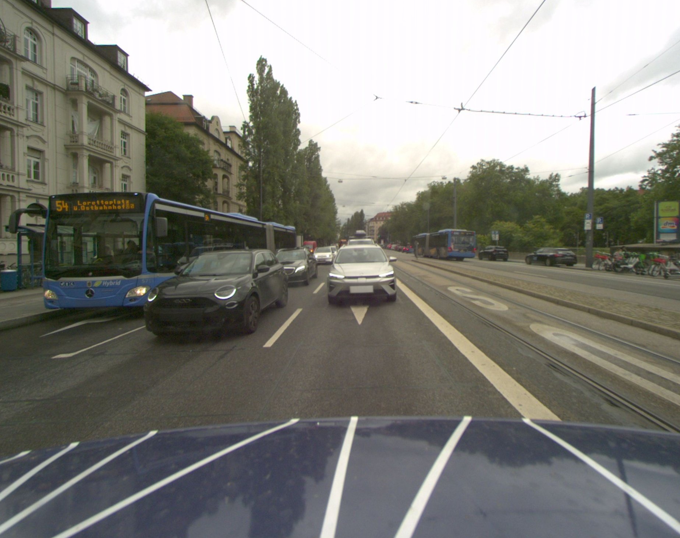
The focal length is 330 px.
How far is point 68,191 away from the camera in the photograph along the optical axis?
2418 centimetres

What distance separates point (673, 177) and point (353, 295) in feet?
171

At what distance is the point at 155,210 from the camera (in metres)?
7.94

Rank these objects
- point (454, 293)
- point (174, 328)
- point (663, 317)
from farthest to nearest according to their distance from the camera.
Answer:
point (454, 293), point (663, 317), point (174, 328)

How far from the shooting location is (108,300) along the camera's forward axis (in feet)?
25.0

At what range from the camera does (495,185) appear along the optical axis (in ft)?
207

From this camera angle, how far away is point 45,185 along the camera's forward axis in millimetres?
22574

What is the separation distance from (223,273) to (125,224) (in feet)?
7.91

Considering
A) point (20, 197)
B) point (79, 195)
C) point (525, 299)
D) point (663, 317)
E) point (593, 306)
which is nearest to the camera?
point (663, 317)

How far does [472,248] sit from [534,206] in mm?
41721

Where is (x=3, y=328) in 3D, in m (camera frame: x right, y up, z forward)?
(-6.96, -1.20, 7.39)

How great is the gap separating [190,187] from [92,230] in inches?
1149

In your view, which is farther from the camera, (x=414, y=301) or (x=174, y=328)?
(x=414, y=301)

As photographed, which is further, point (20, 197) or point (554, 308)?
point (20, 197)

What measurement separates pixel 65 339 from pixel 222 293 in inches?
151

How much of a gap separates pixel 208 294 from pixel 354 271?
3.93 metres

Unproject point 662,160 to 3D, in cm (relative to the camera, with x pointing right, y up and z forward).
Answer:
(3991, 1338, 3875)

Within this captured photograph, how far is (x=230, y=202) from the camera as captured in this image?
50.7 meters

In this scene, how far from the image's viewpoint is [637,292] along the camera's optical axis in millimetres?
10682

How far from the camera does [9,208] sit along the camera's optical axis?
802 inches

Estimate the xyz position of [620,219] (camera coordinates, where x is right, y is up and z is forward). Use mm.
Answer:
(61192, 10873, 69421)

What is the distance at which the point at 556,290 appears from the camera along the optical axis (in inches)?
434
